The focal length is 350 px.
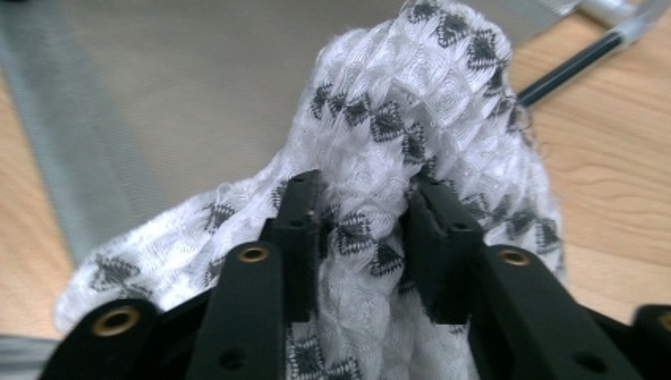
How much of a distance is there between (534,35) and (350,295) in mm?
173

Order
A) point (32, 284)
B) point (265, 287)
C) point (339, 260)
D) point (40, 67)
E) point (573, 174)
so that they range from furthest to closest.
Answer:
point (40, 67) → point (573, 174) → point (32, 284) → point (339, 260) → point (265, 287)

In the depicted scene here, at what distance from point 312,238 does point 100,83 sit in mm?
149

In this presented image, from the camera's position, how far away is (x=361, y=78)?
0.10 meters

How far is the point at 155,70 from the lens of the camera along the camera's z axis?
6.47 inches

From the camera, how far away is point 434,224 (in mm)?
79

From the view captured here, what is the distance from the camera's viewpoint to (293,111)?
0.501 feet

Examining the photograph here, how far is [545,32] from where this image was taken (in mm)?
179

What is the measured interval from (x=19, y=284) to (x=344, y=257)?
0.375ft

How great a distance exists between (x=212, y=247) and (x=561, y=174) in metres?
0.14

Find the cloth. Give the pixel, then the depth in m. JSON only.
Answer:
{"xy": [396, 157], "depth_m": 0.096}

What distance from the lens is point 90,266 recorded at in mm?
100

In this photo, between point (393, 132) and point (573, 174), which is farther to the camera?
point (573, 174)

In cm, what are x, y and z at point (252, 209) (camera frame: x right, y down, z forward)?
(-2.6, 0.6, 10.8)

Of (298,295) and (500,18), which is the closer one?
(298,295)

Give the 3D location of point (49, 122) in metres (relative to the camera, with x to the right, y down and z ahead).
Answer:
(-0.125, -0.029, 0.149)

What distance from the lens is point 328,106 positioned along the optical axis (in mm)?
106

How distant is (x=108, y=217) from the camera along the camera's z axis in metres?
0.13
